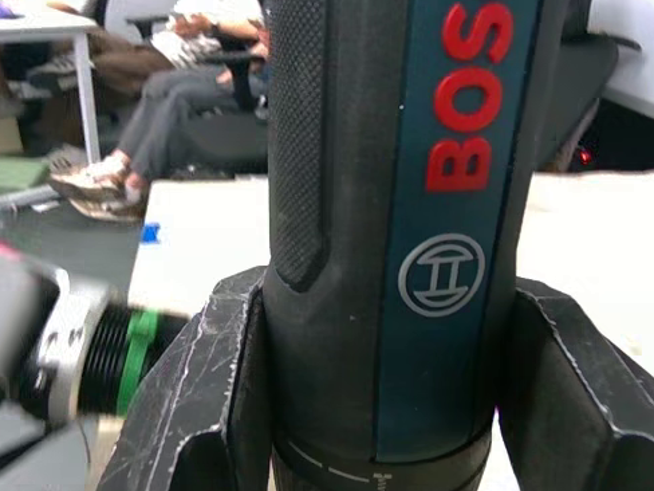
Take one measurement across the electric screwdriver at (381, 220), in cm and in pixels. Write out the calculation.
Real size ≈ 3.2 cm
Edge pixels: (271, 218), (521, 224)
Size in pixels = √((521 − 271)² + (224 − 218)²) = 250 px
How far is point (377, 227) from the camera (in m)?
0.061
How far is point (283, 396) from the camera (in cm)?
7.7
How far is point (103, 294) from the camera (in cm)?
24.7
